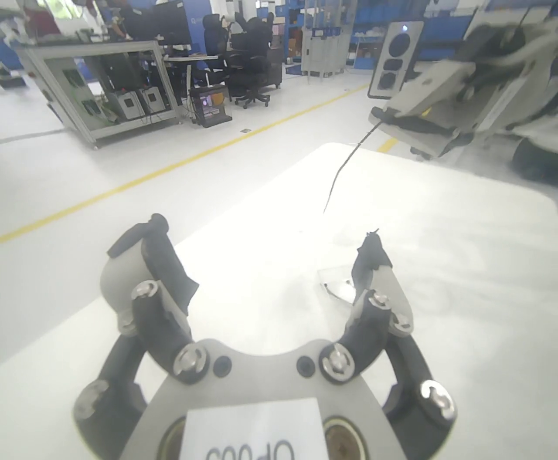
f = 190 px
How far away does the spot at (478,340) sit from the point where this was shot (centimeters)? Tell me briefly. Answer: From where the picture was taken, the spot at (478,340) is about 26 cm away.
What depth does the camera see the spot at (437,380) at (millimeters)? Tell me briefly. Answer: The distance between the lens and the spot at (437,380) is 233 mm.
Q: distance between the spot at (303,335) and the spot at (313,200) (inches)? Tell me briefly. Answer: A string stretched from the spot at (303,335) to the spot at (313,200) would measure 13 in.
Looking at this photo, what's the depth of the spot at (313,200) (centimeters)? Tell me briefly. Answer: The distance from the camera to the spot at (313,200) is 50 cm.
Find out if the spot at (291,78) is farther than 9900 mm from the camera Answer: No.
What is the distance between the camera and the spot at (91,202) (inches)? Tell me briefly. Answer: From where the picture was taken, the spot at (91,202) is about 66 in away.
